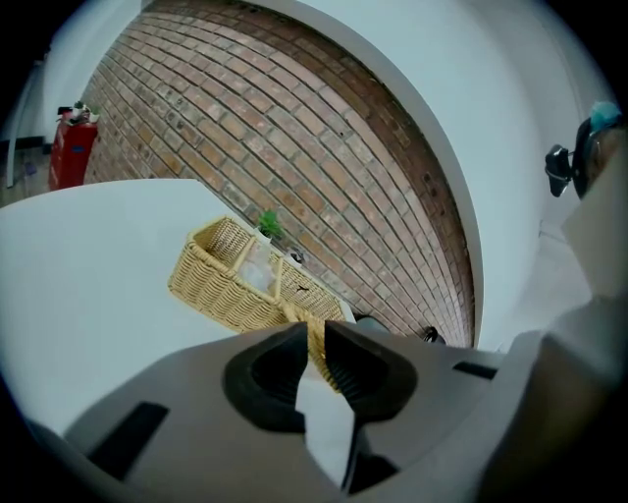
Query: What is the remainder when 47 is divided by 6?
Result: The remainder is 5.
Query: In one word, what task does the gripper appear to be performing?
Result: Grasping
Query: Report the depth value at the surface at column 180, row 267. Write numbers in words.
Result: fourteen centimetres
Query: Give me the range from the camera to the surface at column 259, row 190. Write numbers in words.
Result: forty-five centimetres
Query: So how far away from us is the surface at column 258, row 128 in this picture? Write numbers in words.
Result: thirty-seven centimetres
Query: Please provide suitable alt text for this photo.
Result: A fisheye view from a gripper shows a woven basket on a white table beside a brick wall.
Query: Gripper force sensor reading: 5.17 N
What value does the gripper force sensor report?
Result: The gripper force sensor reports 5.17 N.
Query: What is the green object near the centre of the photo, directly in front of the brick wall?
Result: It appears to be a small green plant.
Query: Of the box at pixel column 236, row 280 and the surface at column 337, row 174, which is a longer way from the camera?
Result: the surface at column 337, row 174
